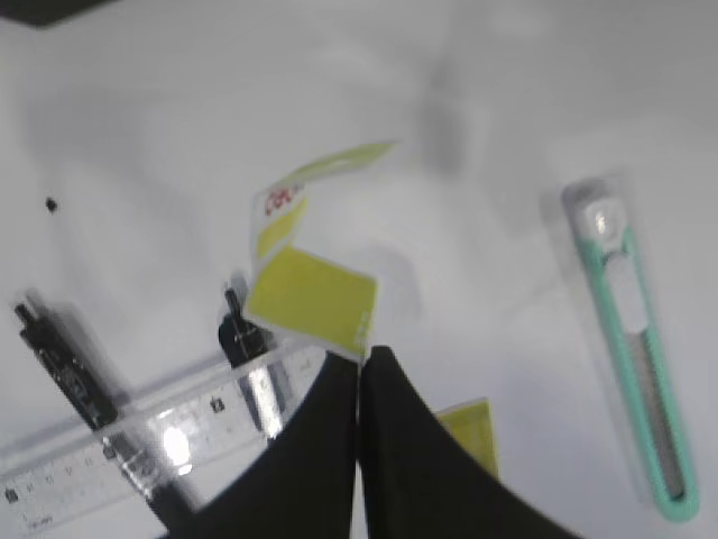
Prompt: Given 18 cm, is pixel column 127, row 468 nearer the camera than that?
Response: No

Prompt: Give an estimate of the distance between pixel column 665, row 274 and pixel column 450, row 442. In centimetres, please. Round it. Digits only.
Response: 15

Prompt: How much distance separates the camera from pixel column 603, row 226 in centimetres? Round it. Digits only.
Response: 19

Prompt: Are the camera and pixel column 450, row 442 separated by more than 17 cm?
Response: No

